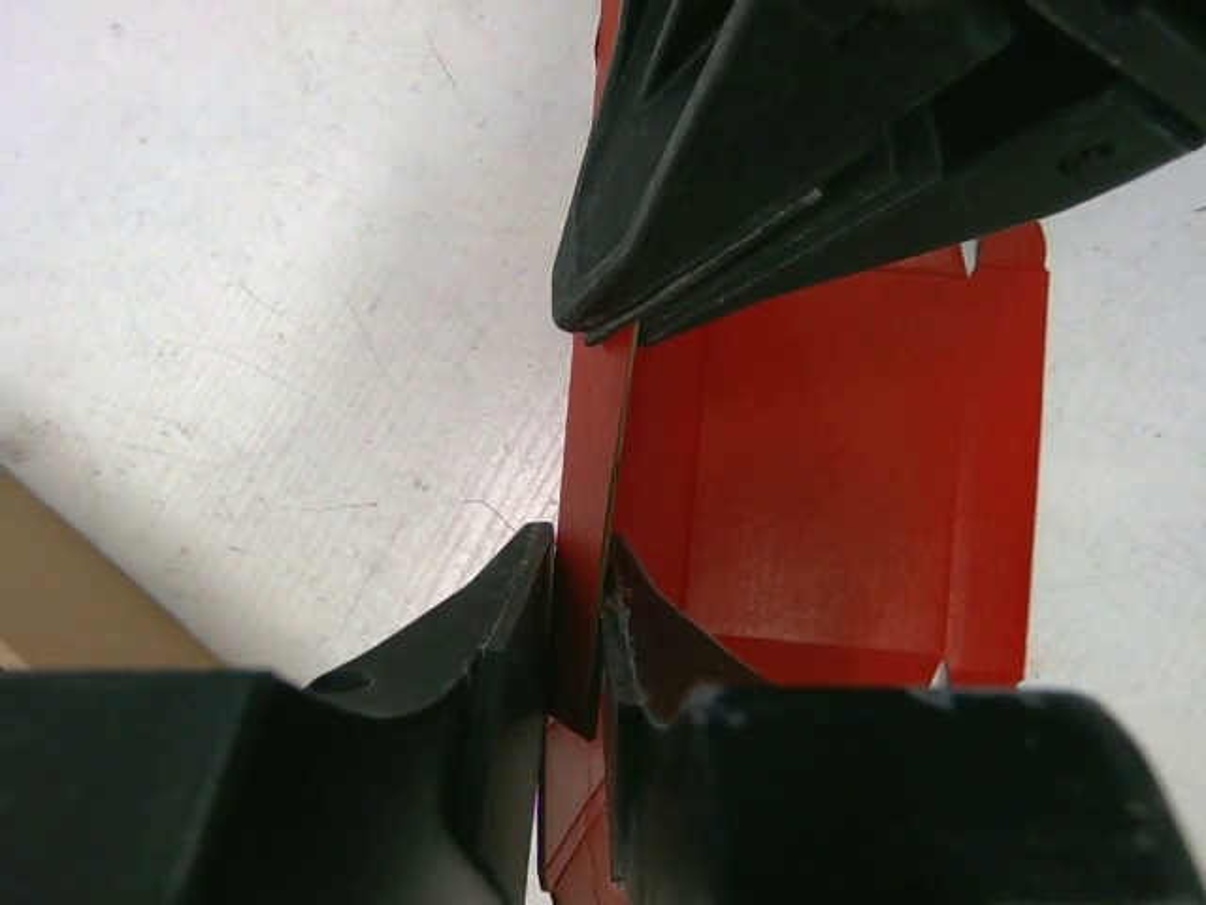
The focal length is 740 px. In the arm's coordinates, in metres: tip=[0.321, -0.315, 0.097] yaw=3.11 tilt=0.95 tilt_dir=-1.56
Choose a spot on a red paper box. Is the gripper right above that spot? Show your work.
Red paper box: at (830, 474)
Spot straight below the gripper: (574, 546)
Error right in the image ≈ 0.067 m
Error up in the image ≈ 0.018 m
Image right, in the arm's axes = (cos(yaw), sin(yaw)) = (cos(3.11), sin(3.11)) = (-1.000, 0.032)
Image up, in the arm's axes = (-sin(yaw), cos(yaw)) = (-0.032, -1.000)
Move = error right × image right + error up × image up = 0.067 × (-1.000, 0.032) + 0.018 × (-0.032, -1.000) = (-0.068, -0.016) m
New position = tip + move = (0.321, -0.315) + (-0.068, -0.016) = (0.253, -0.331) m
Length of the move = √((-0.068)² + (-0.016)²) = 0.070 m
Lined up (within 0.02 m)? 0.070 ≥ 0.02, so no
